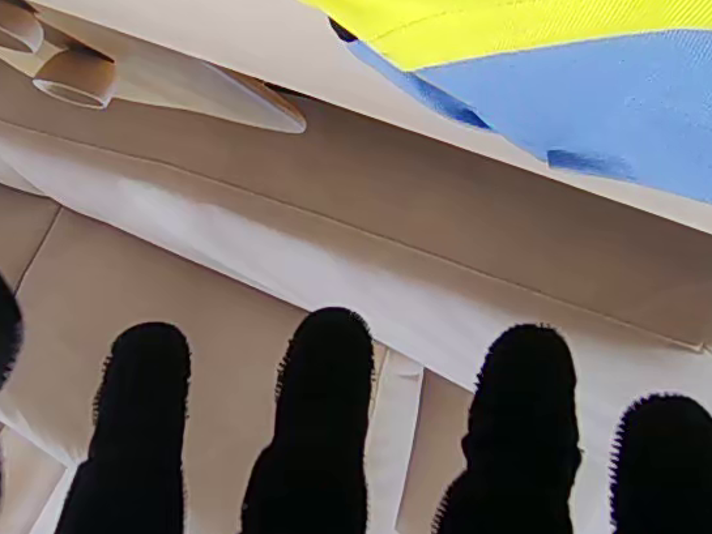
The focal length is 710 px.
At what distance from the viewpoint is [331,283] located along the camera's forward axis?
0.573 metres

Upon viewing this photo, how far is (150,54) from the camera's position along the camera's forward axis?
2.195 feet

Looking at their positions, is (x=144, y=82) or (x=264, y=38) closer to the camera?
(x=264, y=38)

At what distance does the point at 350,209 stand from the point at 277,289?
0.299 ft

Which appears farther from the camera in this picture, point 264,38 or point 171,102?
point 171,102

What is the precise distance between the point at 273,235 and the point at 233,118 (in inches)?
5.09

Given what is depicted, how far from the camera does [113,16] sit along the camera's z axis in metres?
0.598

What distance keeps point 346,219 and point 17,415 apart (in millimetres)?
358

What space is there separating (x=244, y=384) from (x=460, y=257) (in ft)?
0.667

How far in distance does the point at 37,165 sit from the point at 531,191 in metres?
0.481

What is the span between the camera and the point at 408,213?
1.867 ft

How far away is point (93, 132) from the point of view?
691 millimetres

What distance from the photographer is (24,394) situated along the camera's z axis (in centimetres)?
63.9

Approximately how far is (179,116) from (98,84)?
0.110 m

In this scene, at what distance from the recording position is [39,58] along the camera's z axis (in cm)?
73.7

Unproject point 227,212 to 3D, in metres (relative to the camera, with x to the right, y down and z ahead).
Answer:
(-0.113, -0.048, 0.611)

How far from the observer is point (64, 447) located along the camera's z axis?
2.017 ft

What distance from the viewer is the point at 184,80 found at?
65.7 centimetres

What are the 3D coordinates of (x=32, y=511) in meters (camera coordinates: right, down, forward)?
(-0.294, 0.221, 0.621)

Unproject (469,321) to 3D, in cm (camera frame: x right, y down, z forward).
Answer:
(8.2, 4.0, 53.7)
